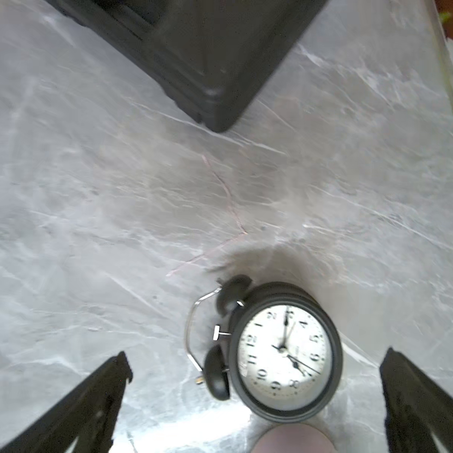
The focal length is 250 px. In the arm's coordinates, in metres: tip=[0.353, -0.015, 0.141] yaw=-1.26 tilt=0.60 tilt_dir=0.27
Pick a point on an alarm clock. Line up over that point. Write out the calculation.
Alarm clock: pixel (276, 354)
Where the gripper would land: (246, 318)
Offset right in the image ≈ 0.023 m
Offset up in the image ≈ -0.025 m
Image right, in the arm's axes = (cos(yaw), sin(yaw)) = (cos(-1.26), sin(-1.26)) = (0.306, -0.952)
Image up, in the arm's axes = (-sin(yaw), cos(yaw)) = (0.952, 0.306)
Move = offset right · image right + offset up · image up = 0.023 · (0.306, -0.952) + (-0.025) · (0.952, 0.306) = (-0.017, -0.030) m
New position = tip + move = (0.353, -0.015) + (-0.017, -0.030) = (0.336, -0.045) m
Distance to move = √((-0.017)² + (-0.030)²) = 0.034 m
Lined up already (within 0.02 m)? 0.034 ≥ 0.02, so no
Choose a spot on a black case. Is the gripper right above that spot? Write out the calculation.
Black case: pixel (211, 48)
Where the gripper would land: (246, 318)
Offset right in the image ≈ -0.026 m
Offset up in the image ≈ 0.176 m
Image right, in the arm's axes = (cos(yaw), sin(yaw)) = (cos(-1.26), sin(-1.26)) = (0.306, -0.952)
Image up, in the arm's axes = (-sin(yaw), cos(yaw)) = (0.952, 0.306)
Move = offset right · image right + offset up · image up = -0.026 · (0.306, -0.952) + 0.176 · (0.952, 0.306) = (0.160, 0.079) m
New position = tip + move = (0.353, -0.015) + (0.160, 0.079) = (0.513, 0.064) m
Distance to move = √(0.160² + 0.079²) = 0.178 m
Lined up (within 0.02 m)? 0.178 ≥ 0.02, so no
